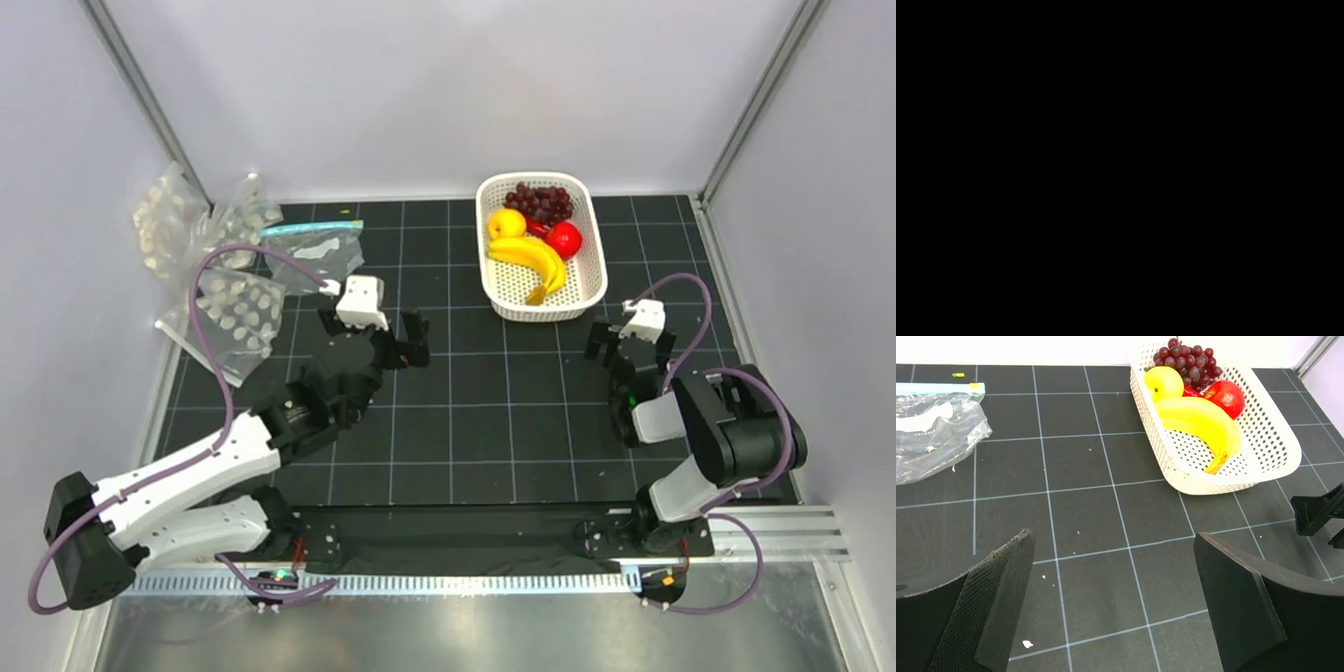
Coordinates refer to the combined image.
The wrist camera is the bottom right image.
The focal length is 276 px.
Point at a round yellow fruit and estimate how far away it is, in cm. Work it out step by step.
Location: (1162, 382)
Opposite edges: (1160, 366), (1167, 397)
Size in pixels = √((1167 − 1160)² + (397 − 366)²) = 32 px
Physical size ≈ 5.8 cm
Distance = focal length × physical size ÷ size in pixels = 276 × 5.8 ÷ 32 = 50.0 cm
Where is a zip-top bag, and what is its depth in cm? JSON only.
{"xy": [945, 441], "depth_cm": 40.9}
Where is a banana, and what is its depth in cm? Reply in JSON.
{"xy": [1201, 420], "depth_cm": 47.8}
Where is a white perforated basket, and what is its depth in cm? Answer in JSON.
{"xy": [1277, 455], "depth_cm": 45.9}
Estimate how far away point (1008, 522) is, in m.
0.386
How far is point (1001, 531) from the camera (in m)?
0.379
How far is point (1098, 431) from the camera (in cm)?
49.6
